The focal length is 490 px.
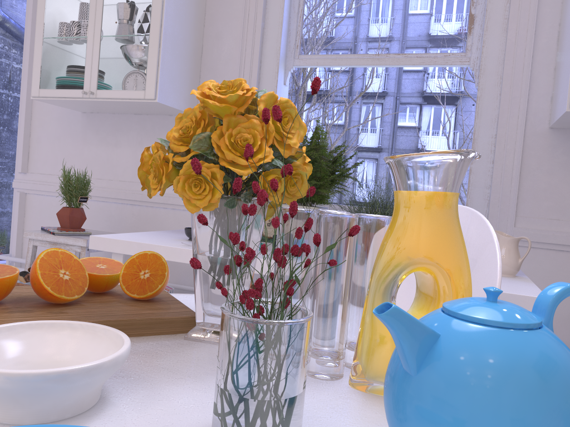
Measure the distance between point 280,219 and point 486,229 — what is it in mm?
603

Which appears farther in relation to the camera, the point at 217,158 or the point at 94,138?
the point at 94,138

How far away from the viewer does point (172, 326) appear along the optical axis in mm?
663

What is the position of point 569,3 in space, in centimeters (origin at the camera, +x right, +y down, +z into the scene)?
(116, -86, 201)

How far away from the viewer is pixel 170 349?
0.60 metres

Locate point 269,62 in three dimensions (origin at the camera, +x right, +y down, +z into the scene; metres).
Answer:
(-0.08, -0.83, 2.70)

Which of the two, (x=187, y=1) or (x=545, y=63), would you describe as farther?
(x=187, y=1)

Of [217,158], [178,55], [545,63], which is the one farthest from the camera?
[178,55]

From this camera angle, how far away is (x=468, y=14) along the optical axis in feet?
8.06

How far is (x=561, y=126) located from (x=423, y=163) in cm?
199

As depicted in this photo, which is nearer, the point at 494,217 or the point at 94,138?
the point at 494,217

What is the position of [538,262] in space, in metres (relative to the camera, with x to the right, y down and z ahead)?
(1.14, 0.22, 2.22)

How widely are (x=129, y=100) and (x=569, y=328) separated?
234 centimetres

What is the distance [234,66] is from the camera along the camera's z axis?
273 centimetres

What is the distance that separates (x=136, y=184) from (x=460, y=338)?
282 centimetres

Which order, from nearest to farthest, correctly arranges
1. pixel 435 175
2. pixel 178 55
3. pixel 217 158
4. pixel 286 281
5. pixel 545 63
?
pixel 286 281 → pixel 435 175 → pixel 217 158 → pixel 545 63 → pixel 178 55

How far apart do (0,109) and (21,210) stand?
50.1 inches

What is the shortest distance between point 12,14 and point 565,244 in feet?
14.0

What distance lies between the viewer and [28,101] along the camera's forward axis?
3195 mm

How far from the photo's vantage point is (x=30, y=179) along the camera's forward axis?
10.6 feet

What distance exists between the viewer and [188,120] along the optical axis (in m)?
0.61

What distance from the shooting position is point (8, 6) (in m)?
3.97

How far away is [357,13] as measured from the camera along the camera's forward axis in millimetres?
2647
